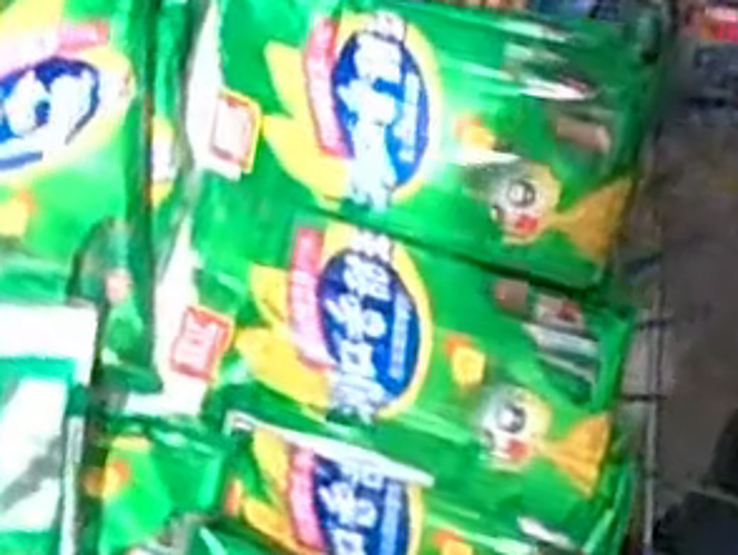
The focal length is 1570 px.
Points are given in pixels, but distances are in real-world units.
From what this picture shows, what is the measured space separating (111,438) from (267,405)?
0.222 ft

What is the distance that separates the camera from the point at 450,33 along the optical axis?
68.1 cm

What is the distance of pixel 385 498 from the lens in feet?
2.154

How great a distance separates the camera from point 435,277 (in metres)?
0.665

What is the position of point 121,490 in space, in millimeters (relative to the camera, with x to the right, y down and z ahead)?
(-105, 91, 666)

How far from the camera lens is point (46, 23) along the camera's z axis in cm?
65.0

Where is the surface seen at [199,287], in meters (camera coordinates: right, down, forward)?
(-0.071, 0.004, 0.654)

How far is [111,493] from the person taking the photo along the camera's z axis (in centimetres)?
66.6

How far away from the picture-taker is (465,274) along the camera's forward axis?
66.8 cm

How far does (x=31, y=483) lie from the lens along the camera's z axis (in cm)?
60.7

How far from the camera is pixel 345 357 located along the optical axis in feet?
2.103

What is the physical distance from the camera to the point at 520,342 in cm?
65.6

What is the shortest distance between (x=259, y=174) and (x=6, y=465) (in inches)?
6.66

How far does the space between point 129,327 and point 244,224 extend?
0.233 feet

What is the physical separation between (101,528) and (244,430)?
79mm

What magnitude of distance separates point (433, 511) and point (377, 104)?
0.561 feet

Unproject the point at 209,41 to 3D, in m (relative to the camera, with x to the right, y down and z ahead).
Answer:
(-0.071, -0.105, 0.699)

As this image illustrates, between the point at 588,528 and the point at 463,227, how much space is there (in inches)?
5.30

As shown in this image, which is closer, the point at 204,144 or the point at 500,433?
the point at 500,433
